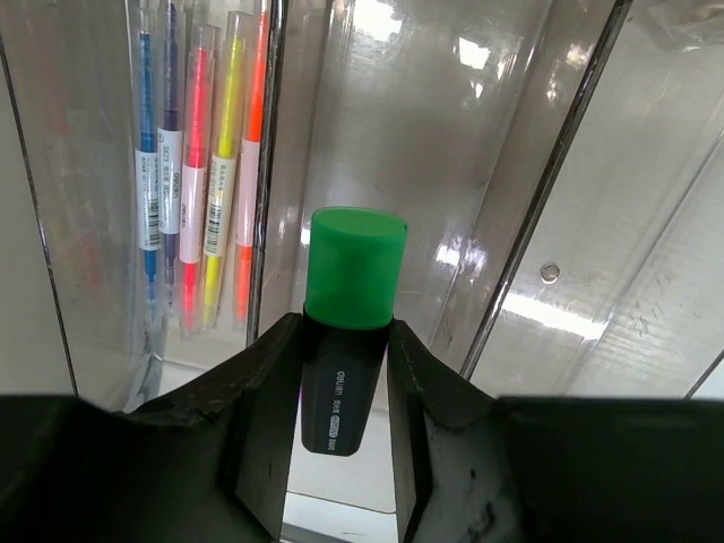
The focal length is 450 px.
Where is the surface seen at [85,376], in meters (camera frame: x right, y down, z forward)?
(-0.146, 0.053, 0.232)

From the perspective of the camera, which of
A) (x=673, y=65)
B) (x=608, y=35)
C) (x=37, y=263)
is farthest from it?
(x=37, y=263)

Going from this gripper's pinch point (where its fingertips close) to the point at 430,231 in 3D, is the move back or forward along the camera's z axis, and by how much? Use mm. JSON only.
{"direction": "forward", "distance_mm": 49}

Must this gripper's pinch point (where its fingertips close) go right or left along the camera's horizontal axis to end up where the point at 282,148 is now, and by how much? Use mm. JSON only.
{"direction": "left", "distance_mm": 27}

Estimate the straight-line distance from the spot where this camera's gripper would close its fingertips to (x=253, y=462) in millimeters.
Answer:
72

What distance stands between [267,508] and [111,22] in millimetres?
179

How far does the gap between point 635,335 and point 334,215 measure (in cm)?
17.1

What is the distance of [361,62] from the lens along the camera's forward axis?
16.7cm

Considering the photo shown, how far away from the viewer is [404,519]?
8.9 cm

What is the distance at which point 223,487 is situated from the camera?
0.212ft

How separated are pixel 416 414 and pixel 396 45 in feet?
0.461

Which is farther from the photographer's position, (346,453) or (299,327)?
(346,453)

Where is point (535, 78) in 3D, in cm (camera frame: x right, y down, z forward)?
(6.4, -7.3, 16.3)

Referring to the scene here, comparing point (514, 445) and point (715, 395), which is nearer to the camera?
point (514, 445)

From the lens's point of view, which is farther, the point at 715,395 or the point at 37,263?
the point at 715,395

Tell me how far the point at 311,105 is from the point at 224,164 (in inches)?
1.78

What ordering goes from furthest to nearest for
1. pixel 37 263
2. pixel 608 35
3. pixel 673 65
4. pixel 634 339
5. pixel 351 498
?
pixel 351 498
pixel 634 339
pixel 37 263
pixel 673 65
pixel 608 35

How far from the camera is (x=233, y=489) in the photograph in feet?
0.224

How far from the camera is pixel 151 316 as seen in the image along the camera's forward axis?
23.9 centimetres

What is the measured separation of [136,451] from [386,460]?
0.860ft

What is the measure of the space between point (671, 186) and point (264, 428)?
0.181 m

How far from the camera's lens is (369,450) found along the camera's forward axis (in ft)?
0.922

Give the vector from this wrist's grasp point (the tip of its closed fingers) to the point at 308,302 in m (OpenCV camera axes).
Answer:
(-0.010, -0.008, -0.013)

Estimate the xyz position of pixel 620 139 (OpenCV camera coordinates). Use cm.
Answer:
(10.0, -5.3, 17.0)

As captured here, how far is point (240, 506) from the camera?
73 millimetres

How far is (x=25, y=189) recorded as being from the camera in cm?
17.1

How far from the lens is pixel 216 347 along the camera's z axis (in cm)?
24.9
